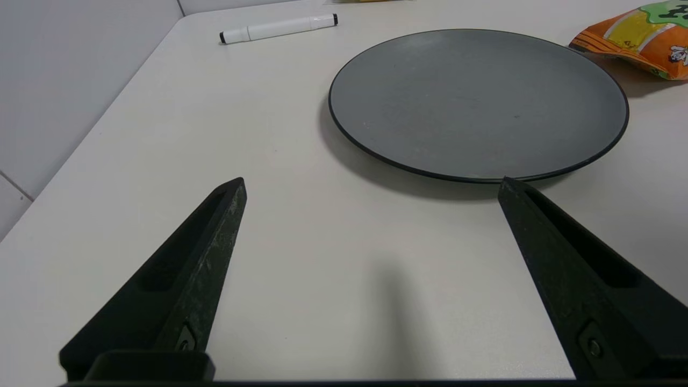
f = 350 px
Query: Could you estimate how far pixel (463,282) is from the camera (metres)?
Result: 0.191 metres.
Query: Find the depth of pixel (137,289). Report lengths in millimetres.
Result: 73 millimetres.
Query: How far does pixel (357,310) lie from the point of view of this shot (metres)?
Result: 0.186 metres.
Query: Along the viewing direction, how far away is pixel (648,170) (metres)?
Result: 0.231 metres.
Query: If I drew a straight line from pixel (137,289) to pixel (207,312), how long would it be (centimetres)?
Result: 1.8 centimetres.
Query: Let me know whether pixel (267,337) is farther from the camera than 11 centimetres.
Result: Yes.
